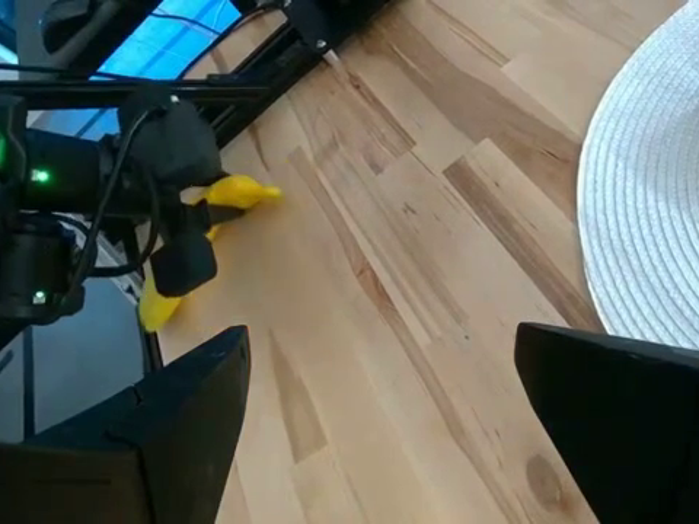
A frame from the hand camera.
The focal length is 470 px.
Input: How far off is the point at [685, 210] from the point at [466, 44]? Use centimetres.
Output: 23.4
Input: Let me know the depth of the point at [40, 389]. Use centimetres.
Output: 195.2
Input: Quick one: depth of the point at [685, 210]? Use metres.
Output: 0.282
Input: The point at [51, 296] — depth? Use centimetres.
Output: 29.9
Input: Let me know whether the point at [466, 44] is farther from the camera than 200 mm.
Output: yes
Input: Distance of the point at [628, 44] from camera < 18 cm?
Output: no
